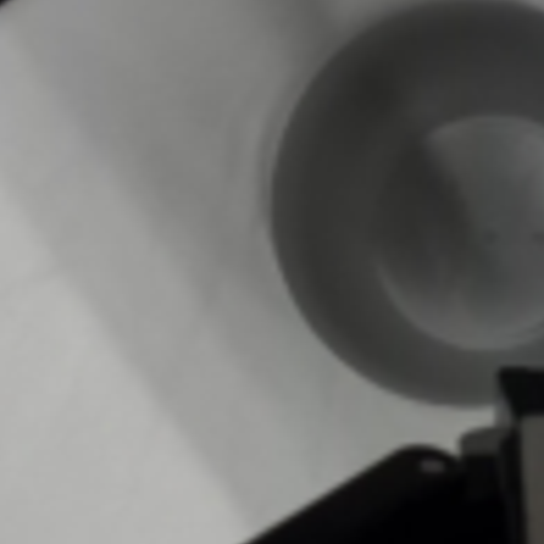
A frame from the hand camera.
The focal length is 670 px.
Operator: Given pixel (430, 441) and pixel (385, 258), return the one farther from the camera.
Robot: Pixel (430, 441)
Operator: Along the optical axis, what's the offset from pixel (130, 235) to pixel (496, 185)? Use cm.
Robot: -9 cm
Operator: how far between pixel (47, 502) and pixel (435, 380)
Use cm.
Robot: 21 cm
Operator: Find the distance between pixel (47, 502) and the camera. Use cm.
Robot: 35 cm
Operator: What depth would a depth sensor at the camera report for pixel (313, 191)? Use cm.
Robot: 25 cm
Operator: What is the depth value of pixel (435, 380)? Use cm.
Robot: 25 cm
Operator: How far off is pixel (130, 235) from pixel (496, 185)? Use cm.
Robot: 17 cm
